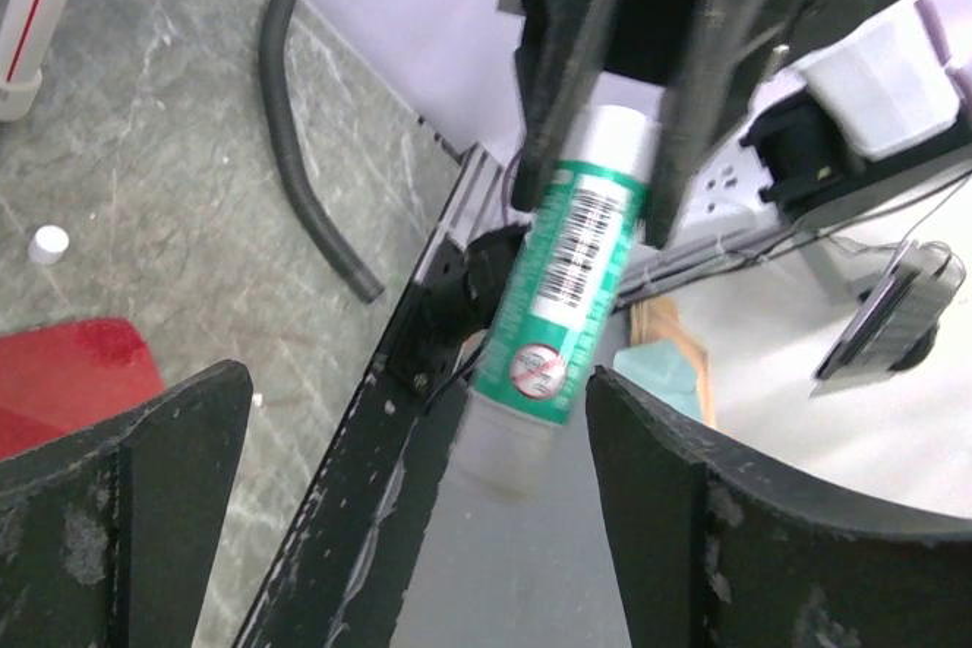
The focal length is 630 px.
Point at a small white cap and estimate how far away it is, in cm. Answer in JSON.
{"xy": [502, 443], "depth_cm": 11.4}
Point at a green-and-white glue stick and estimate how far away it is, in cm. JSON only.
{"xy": [555, 310], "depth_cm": 11.2}
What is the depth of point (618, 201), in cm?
11.5
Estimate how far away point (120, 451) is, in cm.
9.1
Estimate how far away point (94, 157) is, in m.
0.479
